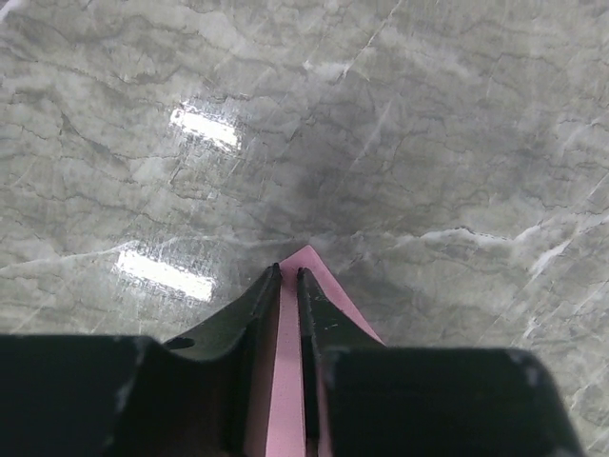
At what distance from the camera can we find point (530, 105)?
14.7 cm

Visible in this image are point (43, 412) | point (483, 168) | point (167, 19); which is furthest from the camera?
point (483, 168)

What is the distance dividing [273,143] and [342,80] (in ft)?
0.11

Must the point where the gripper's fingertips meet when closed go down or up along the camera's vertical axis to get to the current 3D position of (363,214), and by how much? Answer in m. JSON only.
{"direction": "up", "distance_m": 0.024}

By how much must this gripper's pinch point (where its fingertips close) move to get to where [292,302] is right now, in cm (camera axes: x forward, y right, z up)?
(0.7, 0.1, -1.2)

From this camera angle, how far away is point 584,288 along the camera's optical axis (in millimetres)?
167

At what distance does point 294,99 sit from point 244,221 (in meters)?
0.05

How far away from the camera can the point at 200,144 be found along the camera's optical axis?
5.54 inches

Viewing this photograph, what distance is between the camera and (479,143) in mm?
149

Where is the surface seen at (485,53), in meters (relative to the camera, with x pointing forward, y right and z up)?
(0.142, 0.070, 0.068)

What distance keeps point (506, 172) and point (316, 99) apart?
3.30 inches

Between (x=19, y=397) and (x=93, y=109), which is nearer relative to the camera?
(x=19, y=397)

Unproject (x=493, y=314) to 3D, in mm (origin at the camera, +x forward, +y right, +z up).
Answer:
(166, 85, -38)

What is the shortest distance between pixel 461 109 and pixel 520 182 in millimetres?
41

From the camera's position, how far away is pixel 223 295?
0.15 m

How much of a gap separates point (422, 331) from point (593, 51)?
0.13 metres

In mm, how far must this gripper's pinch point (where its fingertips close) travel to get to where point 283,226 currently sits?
20

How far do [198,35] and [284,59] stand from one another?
0.105ft

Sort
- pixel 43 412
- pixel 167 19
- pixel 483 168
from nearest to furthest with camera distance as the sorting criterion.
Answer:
pixel 43 412, pixel 167 19, pixel 483 168

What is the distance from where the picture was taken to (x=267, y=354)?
117 mm

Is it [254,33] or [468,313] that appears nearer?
[254,33]

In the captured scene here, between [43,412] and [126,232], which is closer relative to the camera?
[43,412]

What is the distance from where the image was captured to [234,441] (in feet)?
0.24

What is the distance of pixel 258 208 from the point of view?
0.485 feet

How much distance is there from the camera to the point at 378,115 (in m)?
0.14

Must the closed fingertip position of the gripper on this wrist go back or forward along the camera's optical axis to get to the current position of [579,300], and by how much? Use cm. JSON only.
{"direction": "forward", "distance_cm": 1.8}

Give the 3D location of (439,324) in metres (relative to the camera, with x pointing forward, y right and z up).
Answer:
(0.165, 0.060, -0.041)
